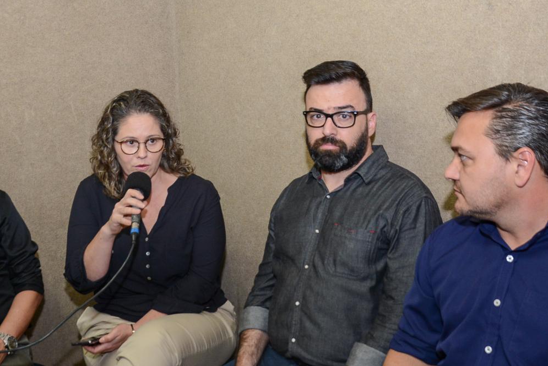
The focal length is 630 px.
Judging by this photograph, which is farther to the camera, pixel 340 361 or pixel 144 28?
pixel 144 28

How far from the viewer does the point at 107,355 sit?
2463 millimetres

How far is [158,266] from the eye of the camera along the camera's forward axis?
2587mm

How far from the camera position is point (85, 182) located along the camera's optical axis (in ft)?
8.90

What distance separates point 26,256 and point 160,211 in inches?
23.9

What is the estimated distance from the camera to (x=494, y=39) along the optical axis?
77.2 inches

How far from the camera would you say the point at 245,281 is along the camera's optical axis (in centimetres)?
306

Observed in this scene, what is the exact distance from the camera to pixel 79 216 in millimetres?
2630

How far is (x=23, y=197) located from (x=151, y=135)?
2.72 ft

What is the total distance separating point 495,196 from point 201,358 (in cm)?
134

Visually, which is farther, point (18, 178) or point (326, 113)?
point (18, 178)

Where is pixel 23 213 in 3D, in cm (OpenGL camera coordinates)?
(-118, -15, -297)

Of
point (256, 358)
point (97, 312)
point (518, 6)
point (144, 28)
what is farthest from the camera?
point (144, 28)

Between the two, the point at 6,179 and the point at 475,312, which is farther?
the point at 6,179

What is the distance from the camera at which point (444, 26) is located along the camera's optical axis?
210 cm

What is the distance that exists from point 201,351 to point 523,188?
138cm

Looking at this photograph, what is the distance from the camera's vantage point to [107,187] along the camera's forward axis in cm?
266

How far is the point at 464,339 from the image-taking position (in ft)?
5.21

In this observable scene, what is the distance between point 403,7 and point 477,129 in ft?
2.57

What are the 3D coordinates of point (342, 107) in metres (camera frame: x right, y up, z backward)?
(0.24, 0.26, -2.18)

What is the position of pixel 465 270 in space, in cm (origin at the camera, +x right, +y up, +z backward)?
(50, -23, -164)

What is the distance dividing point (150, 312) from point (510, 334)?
1.48 m

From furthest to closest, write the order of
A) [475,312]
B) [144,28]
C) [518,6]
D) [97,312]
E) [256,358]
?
[144,28]
[97,312]
[256,358]
[518,6]
[475,312]
